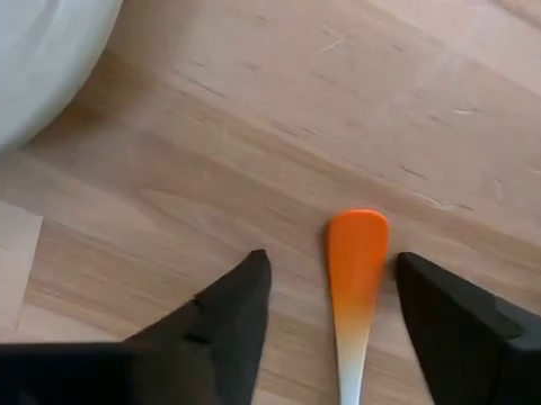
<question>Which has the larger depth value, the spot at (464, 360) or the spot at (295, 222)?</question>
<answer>The spot at (295, 222).</answer>
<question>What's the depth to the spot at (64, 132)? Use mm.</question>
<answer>92 mm.</answer>
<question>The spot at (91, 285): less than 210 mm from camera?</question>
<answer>Yes.</answer>
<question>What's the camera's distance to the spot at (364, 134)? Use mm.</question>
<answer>86 mm.</answer>
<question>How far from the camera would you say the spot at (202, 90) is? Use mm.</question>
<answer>85 mm.</answer>
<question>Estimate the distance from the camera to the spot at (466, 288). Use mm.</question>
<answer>75 mm.</answer>
